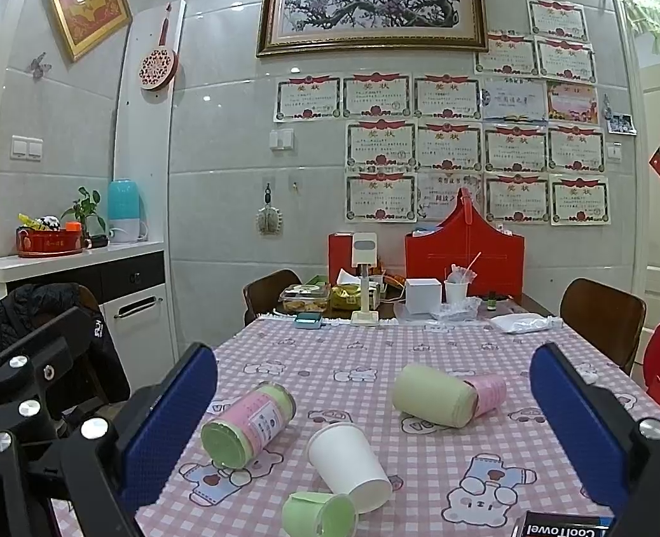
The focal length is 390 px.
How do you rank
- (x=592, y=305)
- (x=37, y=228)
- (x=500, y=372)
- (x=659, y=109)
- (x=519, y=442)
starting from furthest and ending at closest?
1. (x=659, y=109)
2. (x=37, y=228)
3. (x=592, y=305)
4. (x=500, y=372)
5. (x=519, y=442)

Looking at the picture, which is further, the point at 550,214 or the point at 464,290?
the point at 550,214

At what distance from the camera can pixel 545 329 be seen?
855 mm

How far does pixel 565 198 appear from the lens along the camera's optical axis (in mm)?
1322

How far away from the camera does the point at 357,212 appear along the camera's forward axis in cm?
150.1

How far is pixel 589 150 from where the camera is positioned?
127.0 centimetres

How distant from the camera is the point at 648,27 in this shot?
3.513 feet

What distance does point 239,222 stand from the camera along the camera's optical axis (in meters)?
1.606

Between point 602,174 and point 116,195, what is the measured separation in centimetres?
205.8

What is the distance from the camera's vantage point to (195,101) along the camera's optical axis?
5.168ft

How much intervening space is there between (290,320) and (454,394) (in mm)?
624

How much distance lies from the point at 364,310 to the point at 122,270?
3.246 ft

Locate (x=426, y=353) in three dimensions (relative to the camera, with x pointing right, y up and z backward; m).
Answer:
(0.197, -0.179, -0.789)

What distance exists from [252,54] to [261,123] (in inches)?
12.79

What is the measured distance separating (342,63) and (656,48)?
146.1 centimetres

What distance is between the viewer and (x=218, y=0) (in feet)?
4.892

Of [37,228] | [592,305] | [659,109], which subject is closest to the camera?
[592,305]

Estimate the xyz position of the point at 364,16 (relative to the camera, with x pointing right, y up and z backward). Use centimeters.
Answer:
(12.0, 102.8, -136.8)

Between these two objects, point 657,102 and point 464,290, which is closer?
point 464,290

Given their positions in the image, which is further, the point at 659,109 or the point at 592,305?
the point at 659,109

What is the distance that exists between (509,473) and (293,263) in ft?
4.205

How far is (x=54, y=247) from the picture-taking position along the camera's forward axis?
1.113 m

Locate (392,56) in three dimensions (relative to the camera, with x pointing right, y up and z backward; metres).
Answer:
(0.235, 0.835, -1.383)
